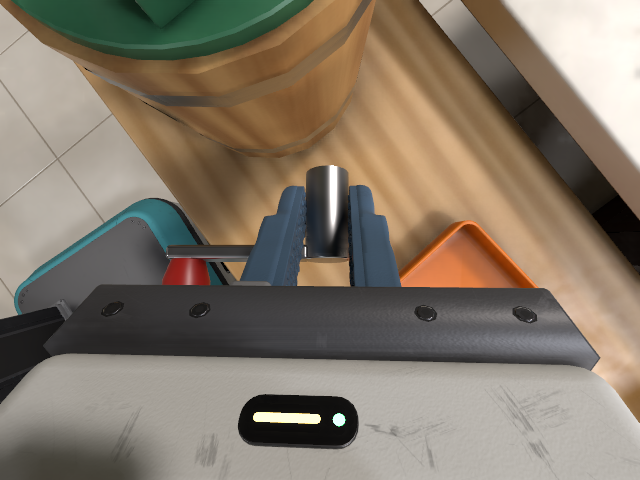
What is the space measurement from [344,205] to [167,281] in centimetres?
9.0

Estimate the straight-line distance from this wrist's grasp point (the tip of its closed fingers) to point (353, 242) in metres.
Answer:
0.051

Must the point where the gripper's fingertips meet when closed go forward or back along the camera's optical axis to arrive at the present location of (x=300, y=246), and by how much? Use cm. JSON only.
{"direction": "back", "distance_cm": 2.6}

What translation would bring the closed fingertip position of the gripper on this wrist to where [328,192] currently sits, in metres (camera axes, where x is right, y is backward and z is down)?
(0.000, 0.008, -0.004)

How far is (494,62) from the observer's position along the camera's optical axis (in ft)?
3.330

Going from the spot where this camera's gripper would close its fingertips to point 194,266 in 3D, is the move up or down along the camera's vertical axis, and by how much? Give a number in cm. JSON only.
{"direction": "down", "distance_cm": 3.1}

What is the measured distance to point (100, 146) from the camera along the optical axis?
1095 mm

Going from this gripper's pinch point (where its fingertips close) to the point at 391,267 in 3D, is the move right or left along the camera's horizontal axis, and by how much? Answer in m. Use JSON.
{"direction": "right", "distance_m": 0.019}

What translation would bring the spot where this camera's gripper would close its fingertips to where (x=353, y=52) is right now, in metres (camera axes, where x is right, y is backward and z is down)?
(0.015, -0.019, -0.087)

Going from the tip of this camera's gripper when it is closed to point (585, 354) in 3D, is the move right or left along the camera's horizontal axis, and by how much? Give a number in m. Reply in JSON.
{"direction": "right", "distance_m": 0.046}

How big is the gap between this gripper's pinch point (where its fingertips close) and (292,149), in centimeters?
12.9

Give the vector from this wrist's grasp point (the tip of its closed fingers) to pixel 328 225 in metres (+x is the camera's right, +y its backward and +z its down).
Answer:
(0.000, 0.012, 0.012)

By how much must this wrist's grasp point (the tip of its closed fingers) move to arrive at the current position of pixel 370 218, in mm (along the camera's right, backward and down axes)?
(16, 35, 10)

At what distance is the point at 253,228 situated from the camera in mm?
291

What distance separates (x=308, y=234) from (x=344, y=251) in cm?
1.9

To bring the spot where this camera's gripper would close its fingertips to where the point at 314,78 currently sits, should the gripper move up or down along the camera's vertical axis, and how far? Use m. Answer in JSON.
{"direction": "up", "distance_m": 0.064}

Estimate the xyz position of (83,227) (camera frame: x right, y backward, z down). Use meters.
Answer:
(-0.803, -1.099, -0.042)

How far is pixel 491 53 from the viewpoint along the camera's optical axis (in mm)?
1016

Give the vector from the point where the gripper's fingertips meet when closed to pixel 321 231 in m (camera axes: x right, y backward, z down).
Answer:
(-0.003, 0.012, 0.015)
